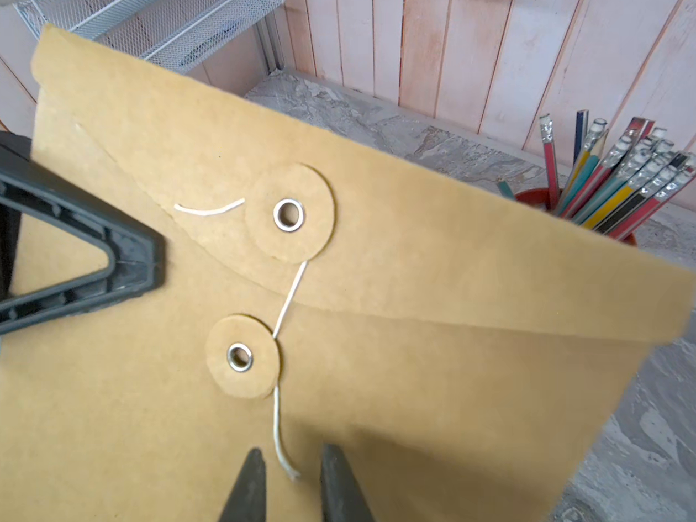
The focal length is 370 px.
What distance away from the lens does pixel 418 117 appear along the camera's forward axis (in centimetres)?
58.9

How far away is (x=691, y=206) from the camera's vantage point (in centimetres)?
47.7

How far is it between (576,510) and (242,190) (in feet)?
1.18

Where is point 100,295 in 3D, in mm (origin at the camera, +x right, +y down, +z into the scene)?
(-75, 10, 102)

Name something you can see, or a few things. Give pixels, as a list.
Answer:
- white string [277, 410]

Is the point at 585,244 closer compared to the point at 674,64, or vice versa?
the point at 585,244

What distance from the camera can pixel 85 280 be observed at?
10.2 centimetres

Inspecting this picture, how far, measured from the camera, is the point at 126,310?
0.11m

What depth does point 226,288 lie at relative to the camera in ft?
0.34

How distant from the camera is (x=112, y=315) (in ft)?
0.35

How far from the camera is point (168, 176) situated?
9.9 cm

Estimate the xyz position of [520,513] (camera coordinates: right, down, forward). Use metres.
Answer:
(0.040, 0.055, 0.094)

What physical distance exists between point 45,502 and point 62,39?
0.481 ft

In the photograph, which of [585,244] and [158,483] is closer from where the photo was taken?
[585,244]

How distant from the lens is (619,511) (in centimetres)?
31.7

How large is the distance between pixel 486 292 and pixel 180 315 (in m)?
0.08

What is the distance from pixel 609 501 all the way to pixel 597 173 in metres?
0.24

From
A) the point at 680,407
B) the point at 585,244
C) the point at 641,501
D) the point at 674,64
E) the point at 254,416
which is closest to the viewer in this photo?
the point at 585,244
